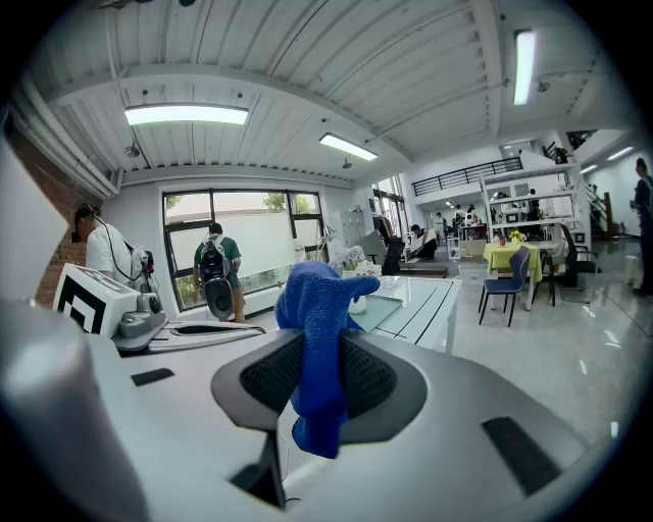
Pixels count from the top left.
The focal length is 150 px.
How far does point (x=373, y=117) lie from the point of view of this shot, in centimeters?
175.7cm
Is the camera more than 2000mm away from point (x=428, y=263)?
Yes
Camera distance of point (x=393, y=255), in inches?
130.2in
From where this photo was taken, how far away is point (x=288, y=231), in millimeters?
3444mm
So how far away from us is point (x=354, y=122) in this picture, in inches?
67.2in
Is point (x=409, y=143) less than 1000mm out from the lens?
No
